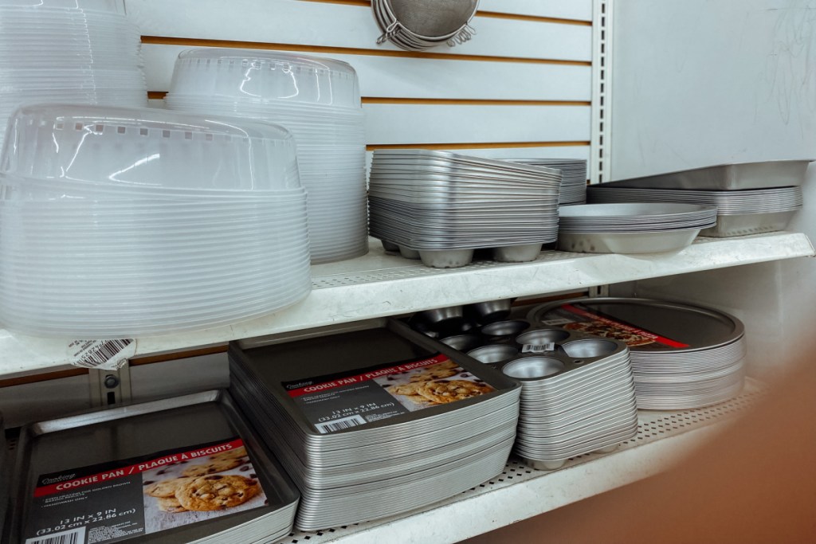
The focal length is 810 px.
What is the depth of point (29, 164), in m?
0.591
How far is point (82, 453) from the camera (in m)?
0.828
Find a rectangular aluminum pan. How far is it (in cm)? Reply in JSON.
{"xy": [366, 356], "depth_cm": 91.5}
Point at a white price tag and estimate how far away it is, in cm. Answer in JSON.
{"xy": [101, 353], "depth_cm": 62.1}
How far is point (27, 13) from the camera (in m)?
0.656
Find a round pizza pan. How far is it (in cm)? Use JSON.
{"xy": [648, 319], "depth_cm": 110.9}
